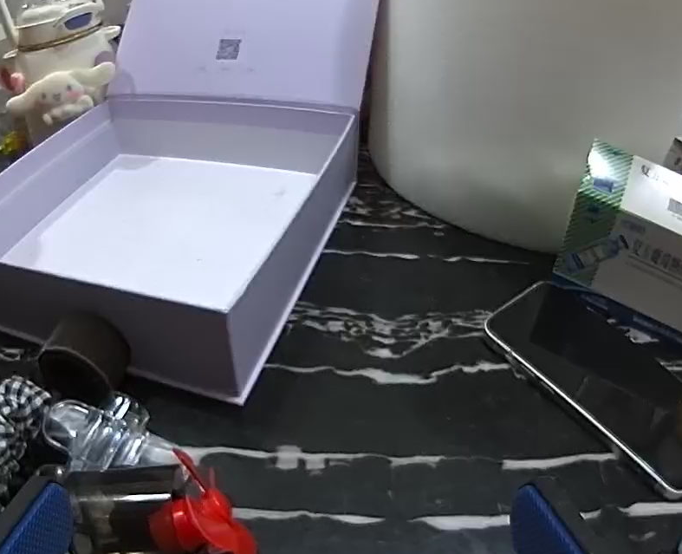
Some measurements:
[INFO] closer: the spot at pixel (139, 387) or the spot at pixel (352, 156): spot at pixel (139, 387)
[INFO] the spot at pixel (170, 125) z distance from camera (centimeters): 41.8
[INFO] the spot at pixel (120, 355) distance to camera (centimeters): 23.7
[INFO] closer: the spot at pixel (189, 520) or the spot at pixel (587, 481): spot at pixel (189, 520)
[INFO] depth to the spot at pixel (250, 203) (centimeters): 37.9
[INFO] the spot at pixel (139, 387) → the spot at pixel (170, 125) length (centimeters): 25.2
